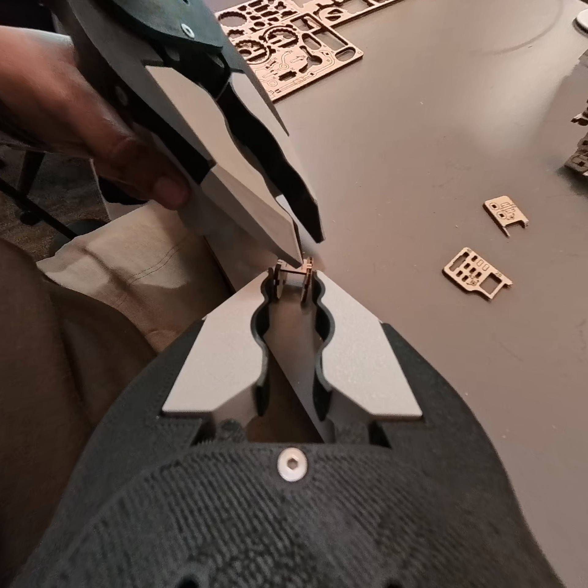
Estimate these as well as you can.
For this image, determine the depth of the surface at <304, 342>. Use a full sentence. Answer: The camera sees the surface at <304, 342> at a depth of 14.9 centimeters.
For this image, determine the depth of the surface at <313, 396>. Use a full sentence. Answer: The camera sees the surface at <313, 396> at a depth of 13.9 centimeters.
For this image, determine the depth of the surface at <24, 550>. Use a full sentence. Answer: The camera sees the surface at <24, 550> at a depth of 9.4 centimeters.
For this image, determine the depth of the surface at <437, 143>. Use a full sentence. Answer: The camera sees the surface at <437, 143> at a depth of 21.8 centimeters.
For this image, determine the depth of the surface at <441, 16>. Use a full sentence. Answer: The camera sees the surface at <441, 16> at a depth of 30.2 centimeters.
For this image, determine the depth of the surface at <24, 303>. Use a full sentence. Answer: The camera sees the surface at <24, 303> at a depth of 13.3 centimeters.
